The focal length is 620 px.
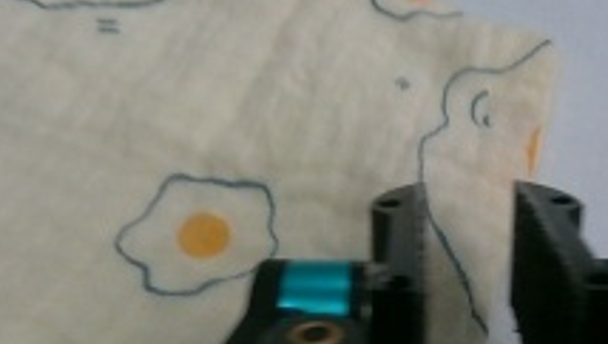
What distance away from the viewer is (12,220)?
0.127m

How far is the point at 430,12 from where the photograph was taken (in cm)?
15.4

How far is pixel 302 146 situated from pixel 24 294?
0.185 ft

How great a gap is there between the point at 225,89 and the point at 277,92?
0.011 meters

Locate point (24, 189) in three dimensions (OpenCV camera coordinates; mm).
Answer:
(-54, 4, 131)

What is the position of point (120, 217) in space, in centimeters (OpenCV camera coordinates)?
(-3.5, 0.9, 12.7)

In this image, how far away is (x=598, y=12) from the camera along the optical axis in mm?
158

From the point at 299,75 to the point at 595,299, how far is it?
82 mm

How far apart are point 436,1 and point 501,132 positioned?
0.050 metres

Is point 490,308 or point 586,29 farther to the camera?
point 586,29

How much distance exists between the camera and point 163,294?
117 millimetres

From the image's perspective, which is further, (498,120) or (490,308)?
(498,120)

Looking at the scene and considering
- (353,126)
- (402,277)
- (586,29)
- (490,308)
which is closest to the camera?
(402,277)

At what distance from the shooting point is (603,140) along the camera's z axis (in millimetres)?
134

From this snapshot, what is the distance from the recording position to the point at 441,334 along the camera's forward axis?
9.3cm

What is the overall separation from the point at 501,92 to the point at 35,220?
0.098 meters

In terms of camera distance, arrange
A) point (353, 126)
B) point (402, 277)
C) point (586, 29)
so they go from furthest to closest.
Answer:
point (586, 29), point (353, 126), point (402, 277)

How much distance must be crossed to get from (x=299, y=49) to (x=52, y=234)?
62mm

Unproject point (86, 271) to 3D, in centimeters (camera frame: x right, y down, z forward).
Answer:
(-3.9, 1.9, 12.0)

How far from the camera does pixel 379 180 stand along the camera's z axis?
11.2 centimetres

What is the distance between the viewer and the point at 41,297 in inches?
4.64

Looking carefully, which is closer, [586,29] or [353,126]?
[353,126]

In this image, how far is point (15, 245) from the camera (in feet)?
0.407
